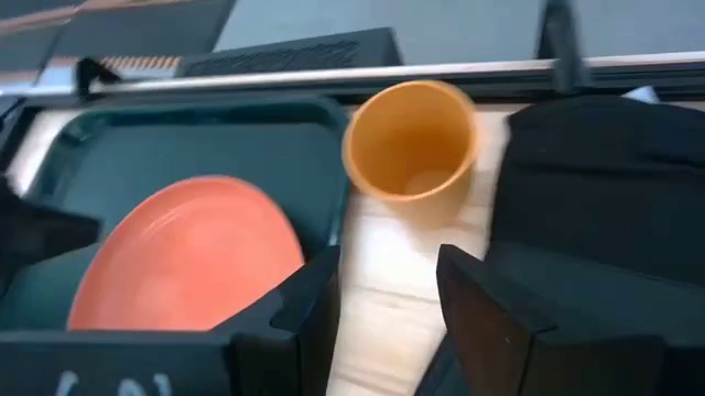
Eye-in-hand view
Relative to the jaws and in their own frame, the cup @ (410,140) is 3 centimetres to the right, 0 centimetres up and 18 centimetres forward.
